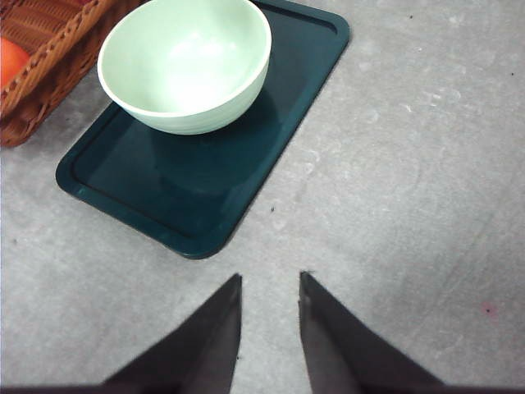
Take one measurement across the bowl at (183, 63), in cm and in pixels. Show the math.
Physical size: about 12.5 cm
Edge pixels: (98, 67), (267, 67)
Size in pixels = 267 - 98 = 169 px
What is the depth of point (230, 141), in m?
0.312
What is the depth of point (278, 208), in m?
0.285
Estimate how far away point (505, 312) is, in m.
0.238
